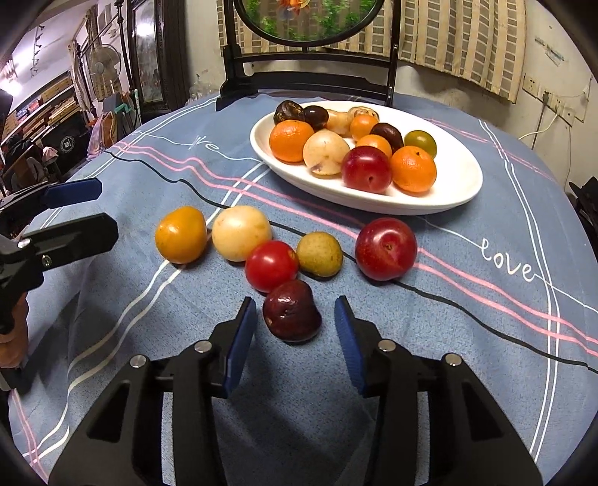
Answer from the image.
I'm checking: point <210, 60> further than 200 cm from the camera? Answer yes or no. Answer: no
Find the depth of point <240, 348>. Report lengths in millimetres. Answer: 83 mm from the camera.
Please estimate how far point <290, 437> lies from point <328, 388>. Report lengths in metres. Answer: Around 0.033 m, point to point.
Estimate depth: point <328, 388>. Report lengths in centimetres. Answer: Its depth is about 9.9 cm.
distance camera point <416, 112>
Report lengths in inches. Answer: Point <416, 112> sits about 13.6 in away.
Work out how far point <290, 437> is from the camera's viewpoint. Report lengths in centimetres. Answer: Close to 8.2 cm.
